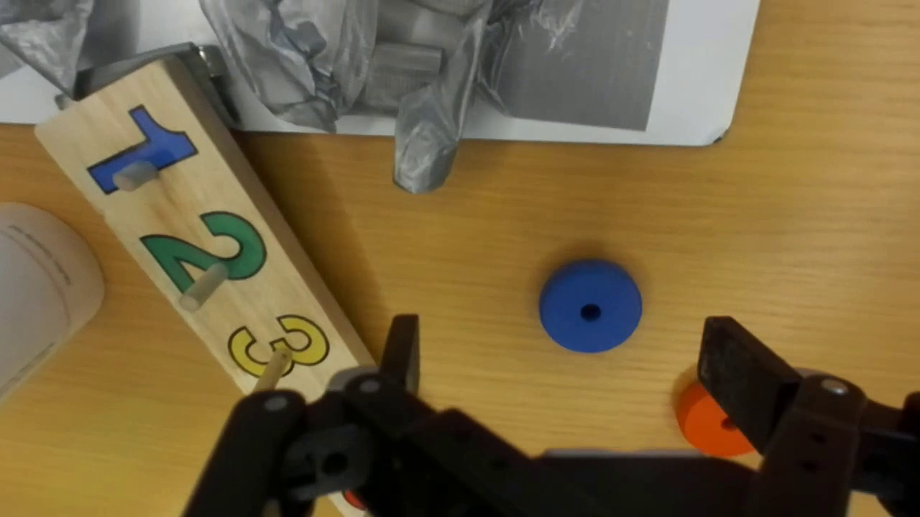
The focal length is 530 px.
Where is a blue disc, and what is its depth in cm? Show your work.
Pixel: (589, 296)
Edges: (539, 306), (641, 306)
Size in the image = 641 − 539 = 102 px
Real size ≈ 3.7 cm
Distance from the camera = focal length × real size ÷ size in the image = 530 × 3.7 ÷ 102 = 19.2 cm
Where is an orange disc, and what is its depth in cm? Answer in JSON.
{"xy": [710, 431], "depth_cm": 20.8}
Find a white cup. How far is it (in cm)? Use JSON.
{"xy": [52, 289], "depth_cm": 20.0}
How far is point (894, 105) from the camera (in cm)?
16.2
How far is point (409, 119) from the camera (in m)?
0.157
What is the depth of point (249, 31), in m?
0.159
